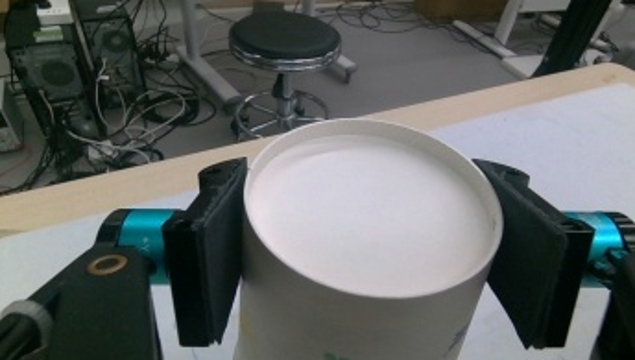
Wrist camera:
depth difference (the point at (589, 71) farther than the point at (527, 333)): 56.0 centimeters
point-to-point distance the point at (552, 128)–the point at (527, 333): 46.0 centimeters
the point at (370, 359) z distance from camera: 7.8 centimeters
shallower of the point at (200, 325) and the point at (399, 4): The point at (200, 325)
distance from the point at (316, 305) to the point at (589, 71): 74.4 centimeters
